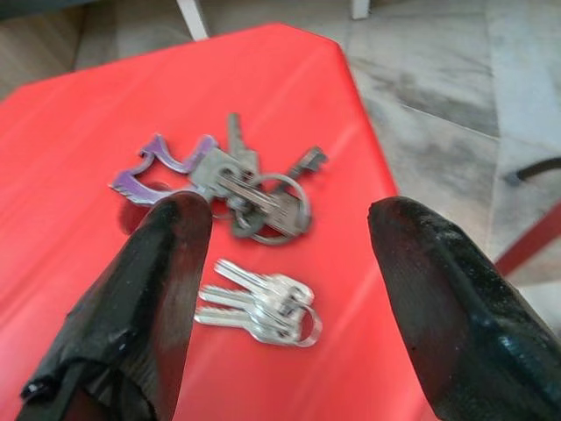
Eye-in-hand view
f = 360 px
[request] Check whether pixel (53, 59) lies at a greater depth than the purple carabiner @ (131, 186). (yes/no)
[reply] yes
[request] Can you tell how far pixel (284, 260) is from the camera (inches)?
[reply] ~6.3 in
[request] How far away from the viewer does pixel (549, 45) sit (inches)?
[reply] ~29.9 in
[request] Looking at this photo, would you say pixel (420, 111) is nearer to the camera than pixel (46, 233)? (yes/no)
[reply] no
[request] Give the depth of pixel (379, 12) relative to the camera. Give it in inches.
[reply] ~34.1 in
